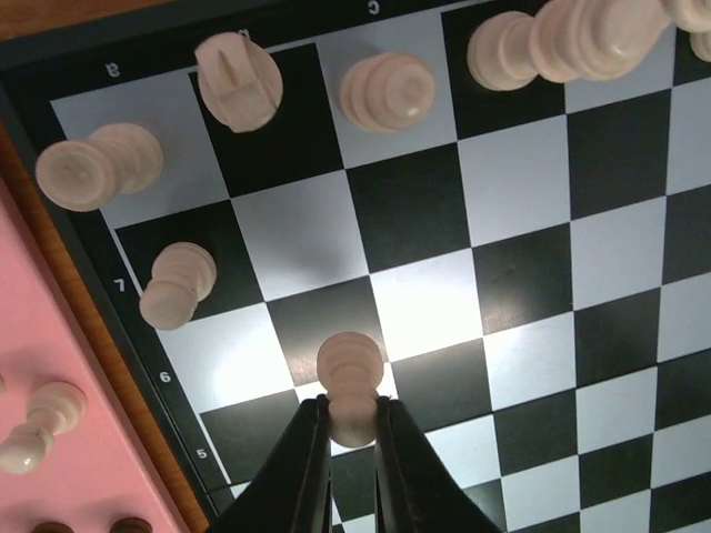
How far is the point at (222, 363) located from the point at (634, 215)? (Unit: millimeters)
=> 135 millimeters.
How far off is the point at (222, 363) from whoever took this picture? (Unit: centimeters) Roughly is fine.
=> 13 centimeters.
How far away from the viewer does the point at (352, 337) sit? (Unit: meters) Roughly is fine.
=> 0.10 meters.
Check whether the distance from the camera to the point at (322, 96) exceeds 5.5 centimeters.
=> Yes.
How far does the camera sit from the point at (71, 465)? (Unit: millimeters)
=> 153 millimeters.
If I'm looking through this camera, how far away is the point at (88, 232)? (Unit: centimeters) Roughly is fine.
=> 11 centimeters.
